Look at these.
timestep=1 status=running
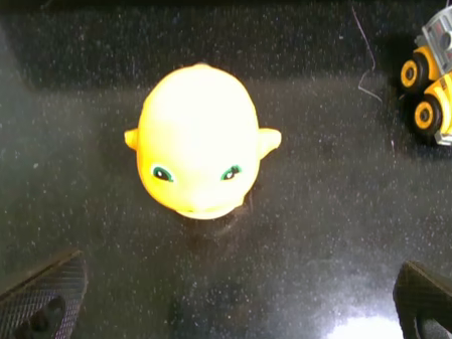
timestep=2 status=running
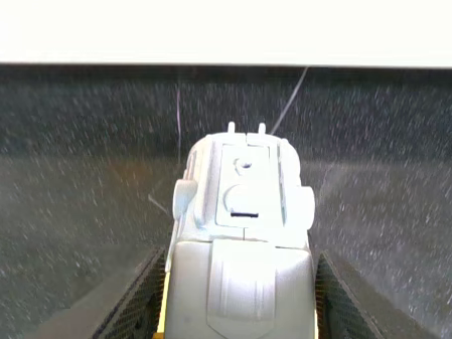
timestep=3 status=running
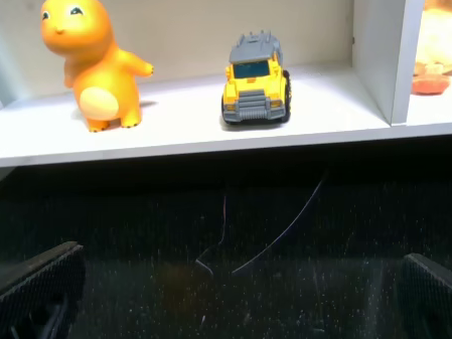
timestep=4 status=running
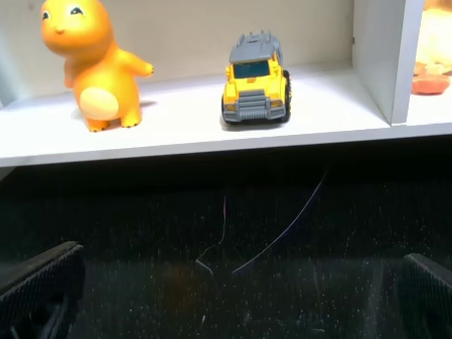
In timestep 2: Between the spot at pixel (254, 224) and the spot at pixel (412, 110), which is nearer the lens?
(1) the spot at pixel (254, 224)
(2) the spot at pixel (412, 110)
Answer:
1
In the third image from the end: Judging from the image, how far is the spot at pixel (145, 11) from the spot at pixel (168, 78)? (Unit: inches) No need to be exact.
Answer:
4 inches
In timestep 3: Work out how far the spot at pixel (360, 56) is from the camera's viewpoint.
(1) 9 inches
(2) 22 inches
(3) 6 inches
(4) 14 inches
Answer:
4
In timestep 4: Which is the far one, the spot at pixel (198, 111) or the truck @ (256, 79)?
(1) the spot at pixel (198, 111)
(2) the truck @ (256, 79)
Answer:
1
